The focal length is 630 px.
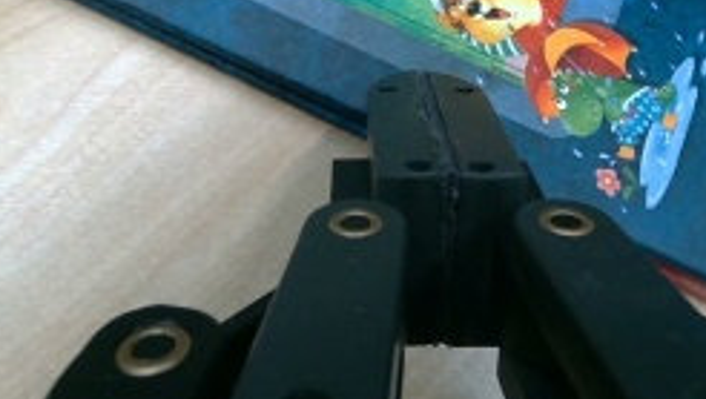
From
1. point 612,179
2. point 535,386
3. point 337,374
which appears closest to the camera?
point 337,374

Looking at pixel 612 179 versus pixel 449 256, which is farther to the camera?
pixel 612 179

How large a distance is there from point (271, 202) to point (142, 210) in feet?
0.071

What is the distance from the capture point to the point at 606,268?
0.064 metres

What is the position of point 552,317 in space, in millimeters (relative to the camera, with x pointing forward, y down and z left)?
(64, 12, -20)

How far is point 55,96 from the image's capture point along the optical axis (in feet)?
0.371

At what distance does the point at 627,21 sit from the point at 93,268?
4.31 inches

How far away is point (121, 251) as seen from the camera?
0.347ft

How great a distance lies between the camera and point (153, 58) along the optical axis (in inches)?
4.59

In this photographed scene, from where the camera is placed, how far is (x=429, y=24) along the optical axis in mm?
118

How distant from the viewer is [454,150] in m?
0.083

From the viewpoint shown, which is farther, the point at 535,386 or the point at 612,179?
the point at 612,179

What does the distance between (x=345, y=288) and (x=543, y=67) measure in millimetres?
73

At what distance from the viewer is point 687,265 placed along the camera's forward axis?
0.101 metres

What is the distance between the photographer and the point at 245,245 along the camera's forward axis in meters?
0.107

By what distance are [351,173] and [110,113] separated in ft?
0.165

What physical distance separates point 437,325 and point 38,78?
3.30 inches

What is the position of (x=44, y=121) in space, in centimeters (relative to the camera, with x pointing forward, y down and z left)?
(11.1, -1.4, 5.4)

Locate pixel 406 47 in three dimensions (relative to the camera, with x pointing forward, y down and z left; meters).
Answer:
(0.116, -0.029, -0.010)

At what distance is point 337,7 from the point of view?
0.387ft

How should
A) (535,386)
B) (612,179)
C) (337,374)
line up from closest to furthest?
1. (337,374)
2. (535,386)
3. (612,179)

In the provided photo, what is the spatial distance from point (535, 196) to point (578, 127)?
0.102 feet
